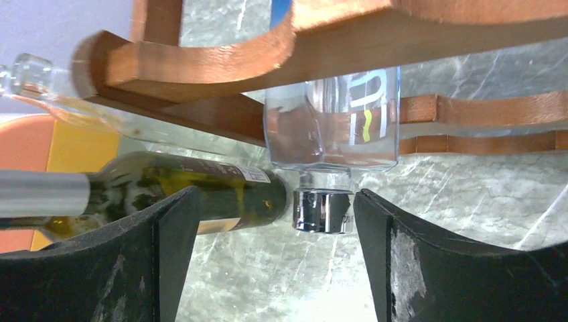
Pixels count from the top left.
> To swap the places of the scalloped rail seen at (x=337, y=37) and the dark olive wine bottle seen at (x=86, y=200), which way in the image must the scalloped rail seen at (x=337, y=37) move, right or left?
left
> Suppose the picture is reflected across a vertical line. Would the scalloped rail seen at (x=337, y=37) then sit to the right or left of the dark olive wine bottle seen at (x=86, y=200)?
left
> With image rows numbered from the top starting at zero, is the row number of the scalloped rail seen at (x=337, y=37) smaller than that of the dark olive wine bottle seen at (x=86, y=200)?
yes
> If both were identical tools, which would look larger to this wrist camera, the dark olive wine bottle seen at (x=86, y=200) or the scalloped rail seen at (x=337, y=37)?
the scalloped rail
